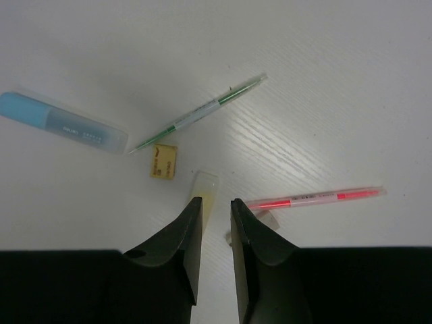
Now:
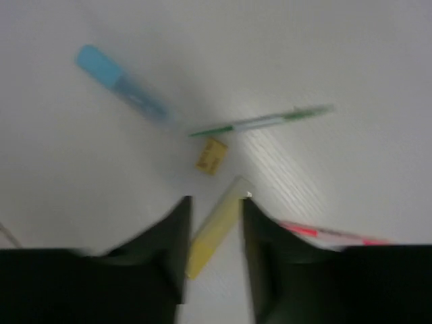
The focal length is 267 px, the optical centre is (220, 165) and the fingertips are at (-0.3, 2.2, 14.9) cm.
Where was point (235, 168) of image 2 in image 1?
[191, 164]
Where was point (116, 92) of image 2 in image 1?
[50, 129]
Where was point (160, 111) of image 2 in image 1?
[99, 135]
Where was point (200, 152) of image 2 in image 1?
[152, 161]
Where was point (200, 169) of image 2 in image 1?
[156, 177]
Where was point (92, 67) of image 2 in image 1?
[16, 113]
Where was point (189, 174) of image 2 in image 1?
[147, 185]
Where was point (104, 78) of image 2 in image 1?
[32, 120]
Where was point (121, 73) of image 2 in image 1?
[48, 110]
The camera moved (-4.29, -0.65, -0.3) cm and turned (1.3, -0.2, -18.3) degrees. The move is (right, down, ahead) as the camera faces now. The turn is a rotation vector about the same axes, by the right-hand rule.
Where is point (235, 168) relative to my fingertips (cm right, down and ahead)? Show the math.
Same point in image 1: (191, 164)
Lens distortion: small
With the camera's turn undone = (191, 164) rotated by (-1.3, 0.2, 18.3) degrees = (193, 161)
Shift in x = 193 - 235 = -42 px
Pixels from centre = 193 - 220 = -27 px
Depth = (focal length * move right - pixels from centre * move ahead) / shift = (267 * (-4.29) - (-27) * (-0.3)) / (-42) = (-1145.43 - 8.1) / (-42) = -1153.53 / (-42) = 27.5 cm
Right of the camera = (x - centre x) * depth / focal length = (235 - 220) * 27.5 / 267 = 1.5 cm
Down from the camera = (y - centre y) * depth / focal length = (168 - 165) * 27.5 / 267 = 0.3 cm
From the fingertips = (right, down, depth) - fingertips = (1.5, 0.3, 27.5) - (-0.3, 2.2, 14.9) = (1.8, -1.9, 12.6) cm
Between the fingers? no
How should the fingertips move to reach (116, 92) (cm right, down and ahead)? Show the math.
Same point in image 1: (50, 129)
Lens distortion: small
With the camera's turn undone = (50, 129) rotated by (-1.3, 0.2, 18.3) degrees = (71, 84)
Shift in x = 71 - 116 = -45 px
Pixels from centre = 71 - 220 = -149 px
Depth = (focal length * move right - pixels from centre * move ahead) / shift = (267 * (-4.29) - (-149) * (-0.3)) / (-45) = (-1145.43 - 44.7) / (-45) = -1190.13 / (-45) = 26.4 cm
Right of the camera = (x - centre x) * depth / focal length = (116 - 220) * 26.4 / 267 = -10.3 cm
Down from the camera = (y - centre y) * depth / focal length = (92 - 165) * 26.4 / 267 = -7.2 cm
From the fingertips = (right, down, depth) - fingertips = (-10.3, -7.2, 26.4) - (-0.3, 2.2, 14.9) = (-10.0, -9.4, 11.5) cm
Between the fingers? no
